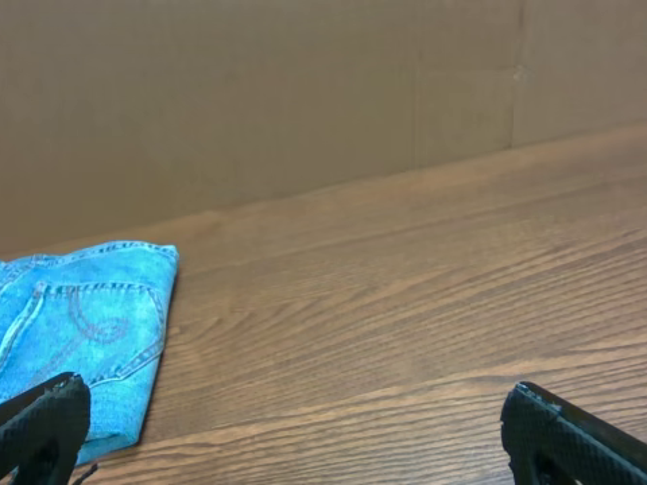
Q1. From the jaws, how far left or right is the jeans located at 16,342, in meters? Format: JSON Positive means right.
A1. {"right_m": -0.229}

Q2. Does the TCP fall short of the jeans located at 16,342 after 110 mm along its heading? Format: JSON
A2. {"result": true}

